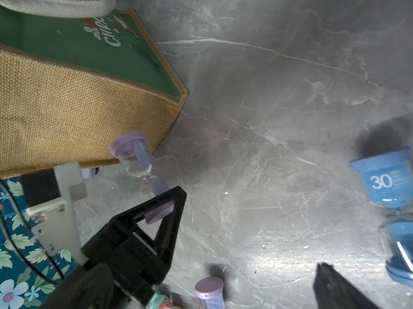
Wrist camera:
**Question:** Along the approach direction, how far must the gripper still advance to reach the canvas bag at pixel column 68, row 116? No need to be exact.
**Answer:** That'd be 20 cm.

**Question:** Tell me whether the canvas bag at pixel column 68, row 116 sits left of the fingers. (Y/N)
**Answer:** Y

